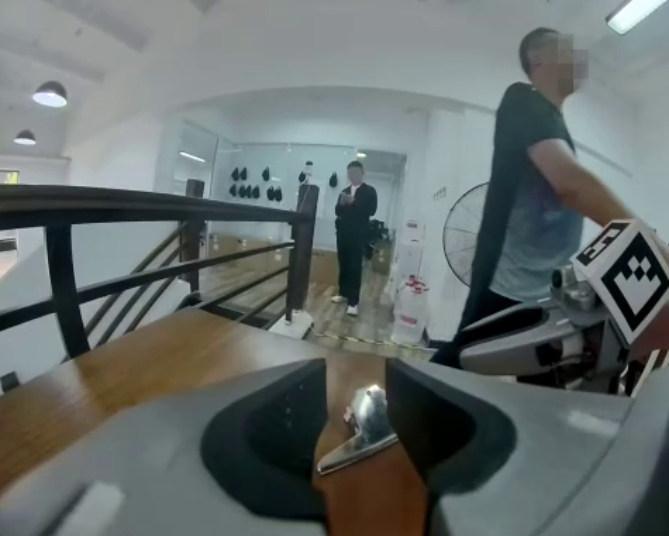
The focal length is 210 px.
- spatial distance the surface at (182, 244) to the clip near (358, 428): 2.52 metres
- distance between the surface at (462, 188) and the surface at (261, 144): 3.54 metres
- depth at the clip near (358, 428): 0.23 metres
- the surface at (383, 368) vs the surface at (497, 364) farther: the surface at (383, 368)
